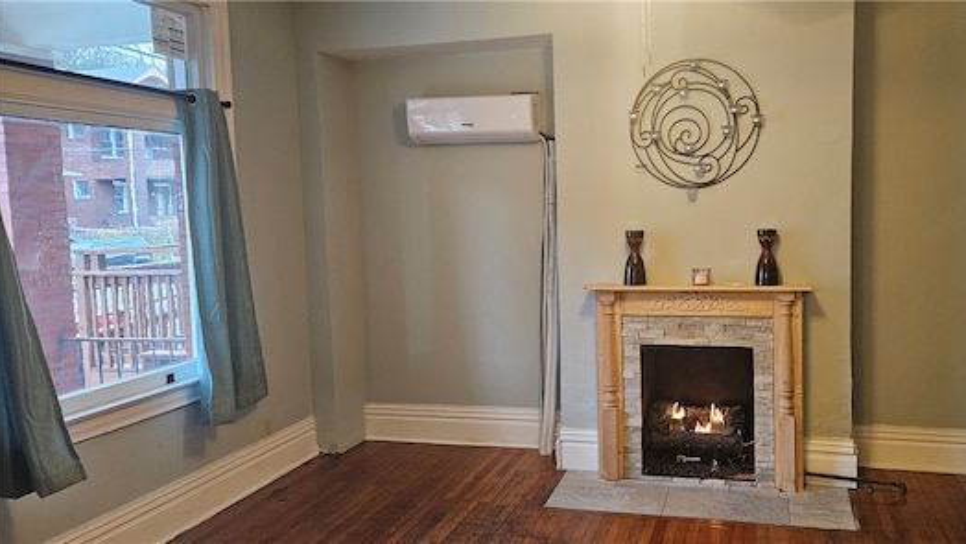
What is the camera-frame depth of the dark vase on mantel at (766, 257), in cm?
340.2
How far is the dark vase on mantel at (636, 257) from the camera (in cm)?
354.7
